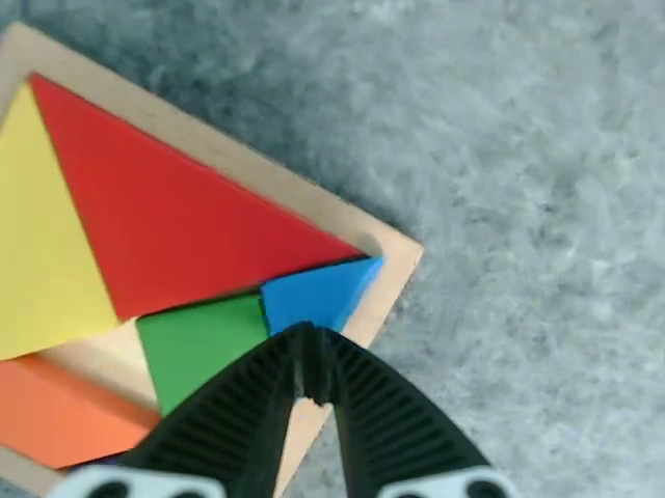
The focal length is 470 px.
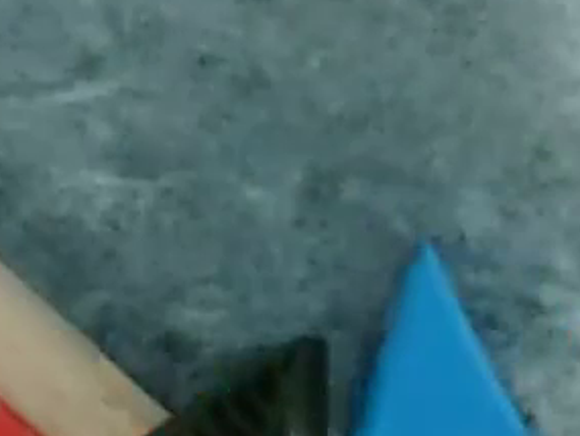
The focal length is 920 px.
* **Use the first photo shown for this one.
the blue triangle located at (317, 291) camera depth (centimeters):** 12.3
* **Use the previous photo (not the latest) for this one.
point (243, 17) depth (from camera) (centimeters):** 12.4
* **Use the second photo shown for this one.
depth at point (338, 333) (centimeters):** 11.7
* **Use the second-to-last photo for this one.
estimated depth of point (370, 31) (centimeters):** 12.4
